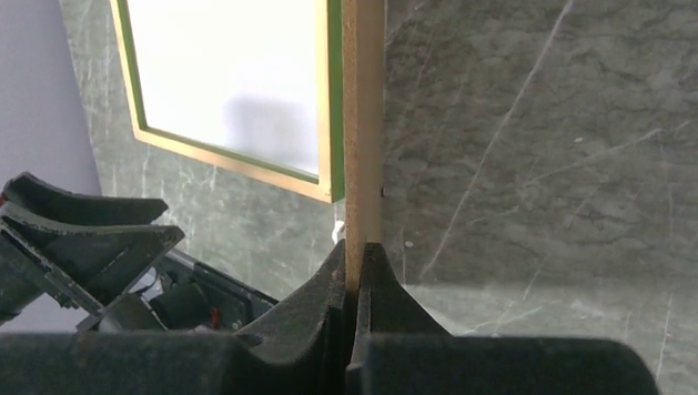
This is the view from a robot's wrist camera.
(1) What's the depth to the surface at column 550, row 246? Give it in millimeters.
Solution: 337 millimetres.
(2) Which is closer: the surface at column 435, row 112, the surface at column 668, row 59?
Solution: The surface at column 668, row 59.
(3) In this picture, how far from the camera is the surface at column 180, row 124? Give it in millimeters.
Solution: 592 millimetres.
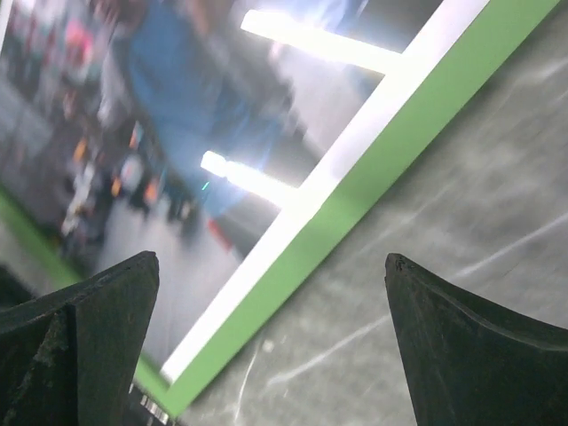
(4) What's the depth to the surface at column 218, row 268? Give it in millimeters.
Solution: 265 millimetres.
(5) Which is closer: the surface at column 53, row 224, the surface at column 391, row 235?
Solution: The surface at column 391, row 235.
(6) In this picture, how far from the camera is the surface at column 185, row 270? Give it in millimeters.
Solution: 279 millimetres.
